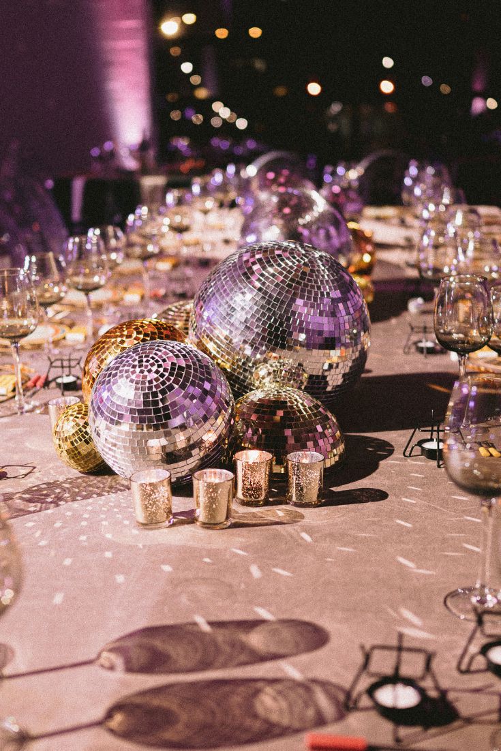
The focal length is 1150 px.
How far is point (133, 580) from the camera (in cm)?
137.1
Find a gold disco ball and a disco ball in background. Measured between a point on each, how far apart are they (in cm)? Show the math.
Gold disco ball: at (285, 426), depth ≈ 160.6 cm
Disco ball in background: at (282, 320), depth ≈ 174.3 cm
Offset in the image plane ≈ 15.5 cm
Depth offset = 174.3 − 160.6 = 13.7 cm
Straight-line distance = √(offset in the image plane² + depth offset²) = √(15.5² + 13.7²) = 20.7 cm
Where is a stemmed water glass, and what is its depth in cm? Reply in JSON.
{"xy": [87, 270], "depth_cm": 218.7}
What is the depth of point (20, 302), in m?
1.817
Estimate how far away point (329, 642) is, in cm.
127.1
